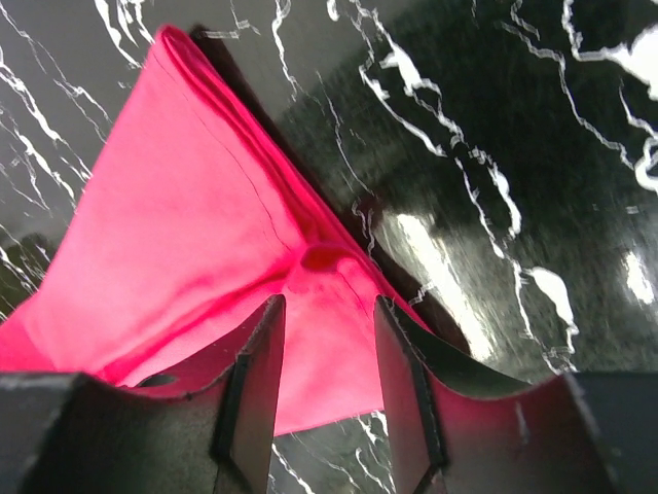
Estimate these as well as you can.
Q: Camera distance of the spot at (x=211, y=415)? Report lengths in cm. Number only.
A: 6.2
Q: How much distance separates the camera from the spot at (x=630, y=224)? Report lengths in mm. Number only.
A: 132
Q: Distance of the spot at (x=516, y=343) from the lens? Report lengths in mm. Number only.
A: 172
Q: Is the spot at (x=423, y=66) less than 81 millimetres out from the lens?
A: no
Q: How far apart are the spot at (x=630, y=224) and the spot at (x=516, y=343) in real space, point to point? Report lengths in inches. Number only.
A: 2.6
